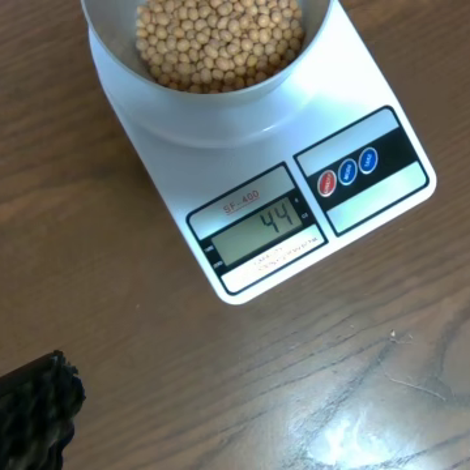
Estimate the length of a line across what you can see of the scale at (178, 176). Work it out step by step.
True span ≈ 15.0 cm
Edge pixels: (143, 163), (360, 40)
Span in pixels = sqrt((360 - 143)^2 + (163 - 40)^2) = 249 px
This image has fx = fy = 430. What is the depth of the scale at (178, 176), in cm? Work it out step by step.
Distance from the camera = focal length * true span / span in pixels = 430 * 15.0 / 249 = 25.9 cm
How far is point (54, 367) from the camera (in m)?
0.09
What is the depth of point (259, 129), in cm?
23.9
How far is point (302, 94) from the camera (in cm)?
24.0
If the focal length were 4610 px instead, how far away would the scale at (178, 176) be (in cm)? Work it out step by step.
Distance from the camera = focal length * true span / span in pixels = 4610 * 15.0 / 249 = 277.7 cm
